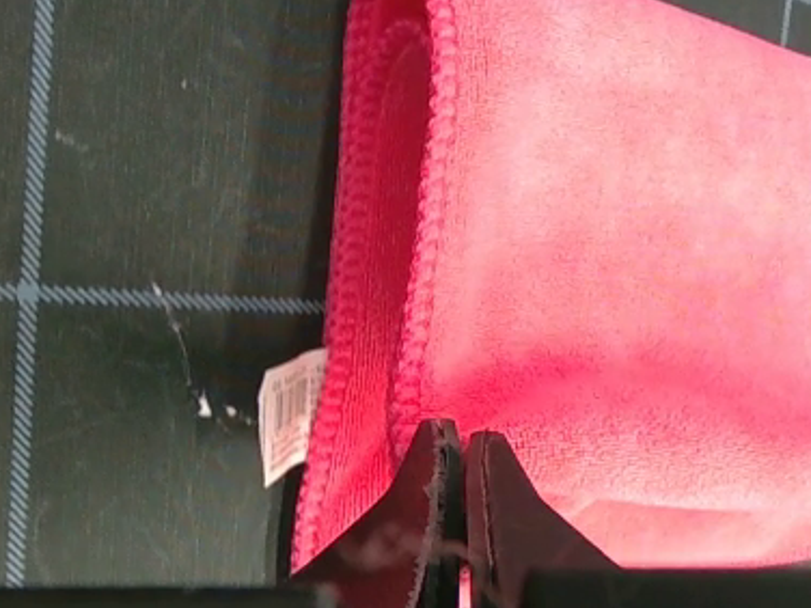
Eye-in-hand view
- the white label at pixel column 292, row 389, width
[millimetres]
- 12 mm
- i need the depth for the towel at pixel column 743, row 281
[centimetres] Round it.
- 23 cm
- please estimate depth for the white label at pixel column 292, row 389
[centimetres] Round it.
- 18 cm
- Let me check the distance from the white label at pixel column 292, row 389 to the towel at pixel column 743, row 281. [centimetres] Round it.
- 13 cm
